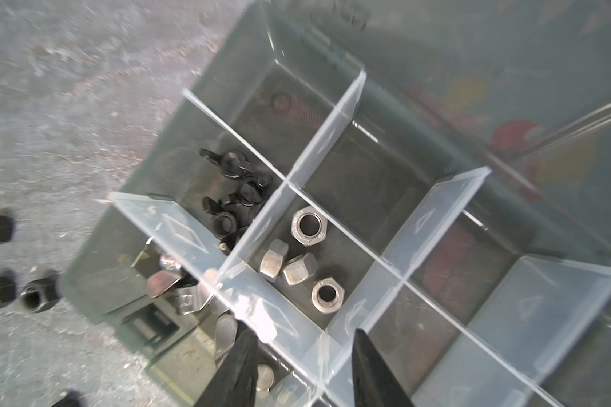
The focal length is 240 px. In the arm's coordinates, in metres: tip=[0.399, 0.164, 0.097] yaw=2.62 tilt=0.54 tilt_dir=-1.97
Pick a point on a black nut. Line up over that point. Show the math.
Black nut: at (40, 297)
Spot straight below the gripper: (314, 299)
Error right in the picture ≈ -0.216 m
Error up in the picture ≈ -0.008 m
Picture right, in the arm's axes = (cos(yaw), sin(yaw)) = (cos(2.62), sin(2.62)) = (-0.867, 0.498)
Picture up, in the arm's axes = (-sin(yaw), cos(yaw)) = (-0.498, -0.867)
Move = error right · picture right + error up · picture up = -0.216 · (-0.867, 0.498) + (-0.008) · (-0.498, -0.867) = (0.191, -0.101) m
Goal = tip + move = (0.399, 0.164) + (0.191, -0.101) = (0.590, 0.063) m
Distance to move = √(0.191² + (-0.101)²) = 0.216 m
Lined up before moving (within 0.02 m)? 0.216 ≥ 0.02, so no
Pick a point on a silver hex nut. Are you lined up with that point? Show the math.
Silver hex nut: at (300, 270)
Spot straight below the gripper: (314, 299)
Error right in the picture ≈ -0.009 m
Error up in the picture ≈ 0.020 m
Picture right, in the arm's axes = (cos(yaw), sin(yaw)) = (cos(2.62), sin(2.62)) = (-0.867, 0.498)
Picture up, in the arm's axes = (-sin(yaw), cos(yaw)) = (-0.498, -0.867)
Move = error right · picture right + error up · picture up = -0.009 · (-0.867, 0.498) + 0.020 · (-0.498, -0.867) = (-0.002, -0.022) m
Goal = tip + move = (0.399, 0.164) + (-0.002, -0.022) = (0.397, 0.142) m
Distance to move = √((-0.002)² + (-0.022)²) = 0.022 m
Lined up (within 0.02 m)? 0.022 ≥ 0.02, so no
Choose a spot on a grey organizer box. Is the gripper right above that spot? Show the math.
Grey organizer box: at (472, 396)
Spot straight below the gripper: (314, 299)
Error right in the picture ≈ 0.087 m
Error up in the picture ≈ -0.040 m
Picture right, in the arm's axes = (cos(yaw), sin(yaw)) = (cos(2.62), sin(2.62)) = (-0.867, 0.498)
Picture up, in the arm's axes = (-sin(yaw), cos(yaw)) = (-0.498, -0.867)
Move = error right · picture right + error up · picture up = 0.087 · (-0.867, 0.498) + (-0.040) · (-0.498, -0.867) = (-0.056, 0.078) m
Goal = tip + move = (0.399, 0.164) + (-0.056, 0.078) = (0.343, 0.242) m
Distance to move = √((-0.056)² + 0.078²) = 0.096 m
Lined up (within 0.02 m)? 0.096 ≥ 0.02, so no
